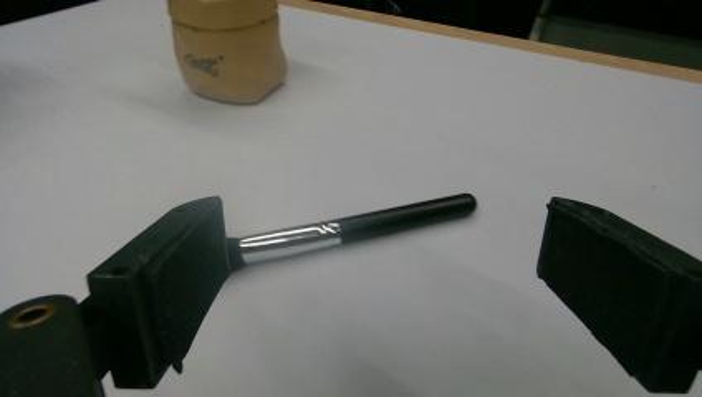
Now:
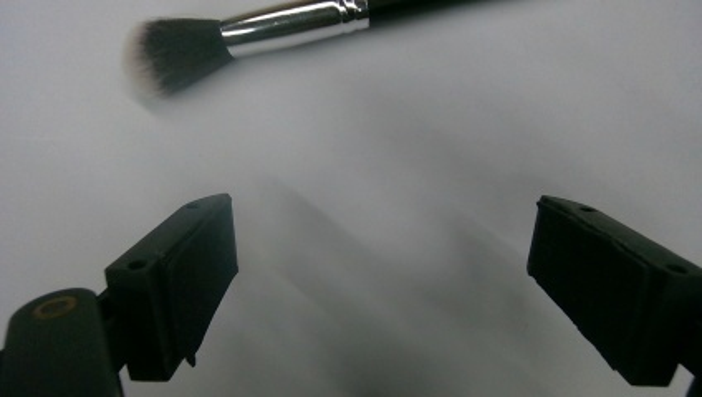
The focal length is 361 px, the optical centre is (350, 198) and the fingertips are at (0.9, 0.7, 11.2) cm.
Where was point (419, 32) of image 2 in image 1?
[377, 247]
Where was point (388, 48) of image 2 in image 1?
[355, 258]
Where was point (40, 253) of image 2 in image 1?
out of view
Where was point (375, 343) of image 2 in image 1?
out of view
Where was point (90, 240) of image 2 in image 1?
out of view
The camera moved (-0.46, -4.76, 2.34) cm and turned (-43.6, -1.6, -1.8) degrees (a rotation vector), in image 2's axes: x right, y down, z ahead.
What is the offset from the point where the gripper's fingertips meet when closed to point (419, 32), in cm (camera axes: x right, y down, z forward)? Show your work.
Match in image 1: (377, 247)
Lens distortion: small
Corrected for the turn = (377, 247) rotated by (43.6, 1.6, 1.8) degrees = (398, -62)
Disparity in y = -62 - 32 = -94 px
Pixels from centre = -62 - 198 = -260 px
Depth = (focal length × move down - pixels from centre × move ahead) / disparity = (361 × (-4.76) - (-260) × 2.34) / (-94) = (-1718.36 - (-608.4)) / (-94) = -1109.96 / (-94) = 11.8 cm
Right of the camera = (x - centre x) × depth / focal length = (419 - 350) × 11.8 / 361 = 2.3 cm
Down from the camera = (y - centre y) × depth / focal length = (32 - 198) × 11.8 / 361 = -5.4 cm
From the fingertips = (right, down, depth) - fingertips = (2.3, -5.4, 11.8) - (0.9, 0.7, 11.2) = (1.4, -6.1, 0.6) cm
Would closing now pinch that exact spot? no
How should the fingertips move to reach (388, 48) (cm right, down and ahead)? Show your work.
Match in image 1: (355, 258)
Lens distortion: small
Corrected for the turn = (355, 258) rotated by (43.6, 1.6, 1.8) degrees = (370, -47)
Disparity in y = -47 - 48 = -95 px
Pixels from centre = -47 - 198 = -245 px
Depth = (focal length × move down - pixels from centre × move ahead) / disparity = (361 × (-4.76) - (-245) × 2.34) / (-95) = (-1718.36 - (-573.3)) / (-95) = -1145.06 / (-95) = 12.1 cm
Right of the camera = (x - centre x) × depth / focal length = (388 - 350) × 12.1 / 361 = 1.3 cm
Down from the camera = (y - centre y) × depth / focal length = (48 - 198) × 12.1 / 361 = -5.0 cm
From the fingertips = (right, down, depth) - fingertips = (1.3, -5.0, 12.1) - (0.9, 0.7, 11.2) = (0.4, -5.7, 0.9) cm
Would closing now pinch that exact spot? no
